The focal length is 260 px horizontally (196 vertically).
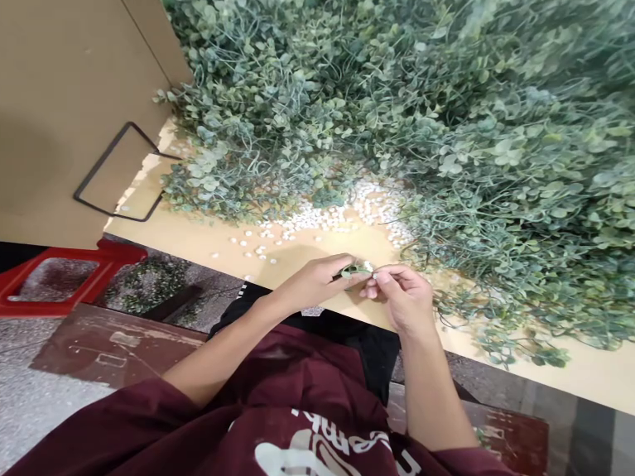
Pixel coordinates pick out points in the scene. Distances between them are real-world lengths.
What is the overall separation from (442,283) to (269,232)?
0.963 ft

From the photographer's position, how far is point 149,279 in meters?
1.054

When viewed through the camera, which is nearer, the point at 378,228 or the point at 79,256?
the point at 378,228

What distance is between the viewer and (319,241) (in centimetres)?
40.4

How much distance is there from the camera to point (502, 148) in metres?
0.289

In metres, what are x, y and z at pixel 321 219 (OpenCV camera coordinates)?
(0.006, -0.040, 0.414)

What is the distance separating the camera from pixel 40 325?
3.315ft

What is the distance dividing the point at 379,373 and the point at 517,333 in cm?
23.8

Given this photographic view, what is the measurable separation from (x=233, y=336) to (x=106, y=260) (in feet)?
2.947

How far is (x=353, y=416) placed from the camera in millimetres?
373

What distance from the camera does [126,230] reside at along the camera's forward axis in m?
0.370

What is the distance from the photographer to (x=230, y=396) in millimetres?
368

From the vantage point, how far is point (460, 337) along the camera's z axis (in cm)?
40.2

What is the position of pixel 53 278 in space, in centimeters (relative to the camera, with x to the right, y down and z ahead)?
(-110.5, 22.4, 105.3)

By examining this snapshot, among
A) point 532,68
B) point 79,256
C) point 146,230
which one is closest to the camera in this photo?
point 532,68

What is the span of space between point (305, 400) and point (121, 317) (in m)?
0.449

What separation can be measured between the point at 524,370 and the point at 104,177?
27.31 inches

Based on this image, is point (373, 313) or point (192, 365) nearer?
point (192, 365)

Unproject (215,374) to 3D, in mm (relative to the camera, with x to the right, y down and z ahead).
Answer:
(-125, 222, 316)

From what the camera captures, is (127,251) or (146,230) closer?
(146,230)

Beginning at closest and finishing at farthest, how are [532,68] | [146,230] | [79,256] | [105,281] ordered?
1. [532,68]
2. [146,230]
3. [79,256]
4. [105,281]

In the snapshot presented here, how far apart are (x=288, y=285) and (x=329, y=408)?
0.785ft

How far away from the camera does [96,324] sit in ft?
1.760
